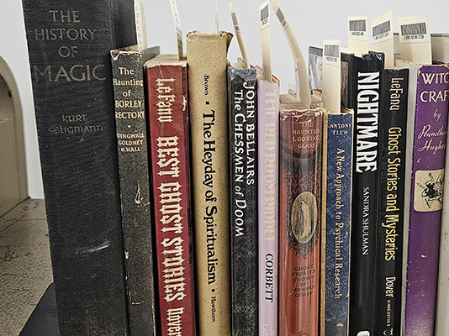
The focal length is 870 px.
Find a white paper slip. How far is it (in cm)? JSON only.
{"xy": [331, 76], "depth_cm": 67.7}
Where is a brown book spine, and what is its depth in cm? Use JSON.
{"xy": [299, 223], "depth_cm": 66.5}
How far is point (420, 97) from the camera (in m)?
0.67
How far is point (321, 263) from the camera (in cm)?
68.1
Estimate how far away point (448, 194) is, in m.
0.68
